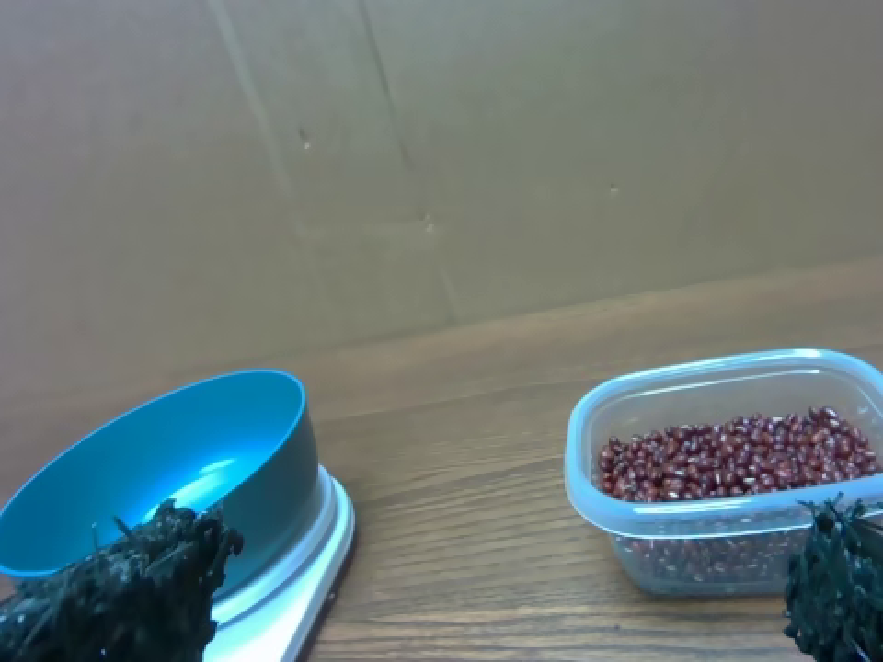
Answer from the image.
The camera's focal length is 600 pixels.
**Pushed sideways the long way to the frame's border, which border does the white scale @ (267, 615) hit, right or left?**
right

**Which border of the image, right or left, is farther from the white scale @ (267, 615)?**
right

